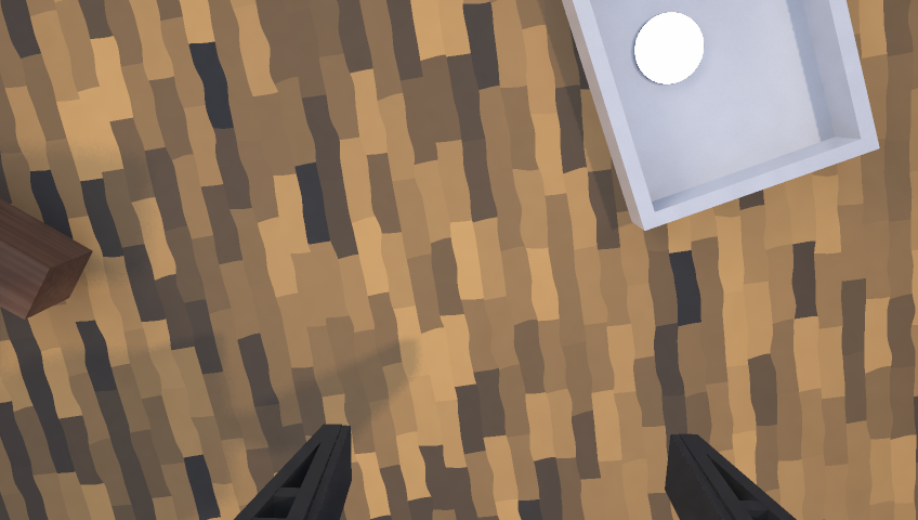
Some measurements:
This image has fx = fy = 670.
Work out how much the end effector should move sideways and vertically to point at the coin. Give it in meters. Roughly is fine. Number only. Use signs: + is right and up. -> (0.07, 0.09)
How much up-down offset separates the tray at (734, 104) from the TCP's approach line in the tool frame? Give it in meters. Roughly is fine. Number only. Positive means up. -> 0.07
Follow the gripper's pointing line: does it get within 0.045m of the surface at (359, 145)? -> nope
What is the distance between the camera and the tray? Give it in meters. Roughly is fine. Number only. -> 0.25
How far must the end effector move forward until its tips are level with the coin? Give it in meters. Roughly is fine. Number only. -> 0.14
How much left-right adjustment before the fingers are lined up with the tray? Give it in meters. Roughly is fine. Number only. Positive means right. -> 0.09
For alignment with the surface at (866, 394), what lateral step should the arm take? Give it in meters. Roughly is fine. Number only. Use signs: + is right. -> 0.16
